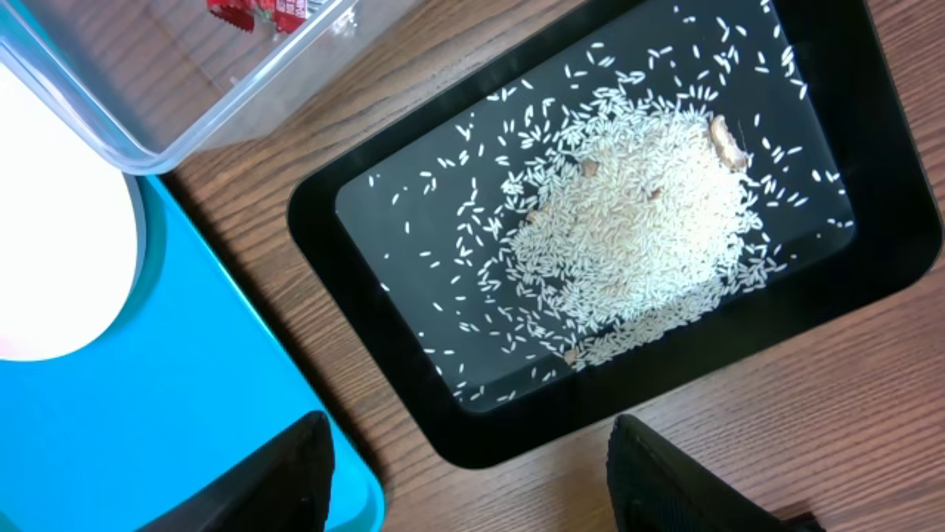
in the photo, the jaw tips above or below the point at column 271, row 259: below
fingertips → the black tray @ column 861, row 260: 0.270 m
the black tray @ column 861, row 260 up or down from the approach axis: down
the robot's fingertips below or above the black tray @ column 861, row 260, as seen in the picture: below
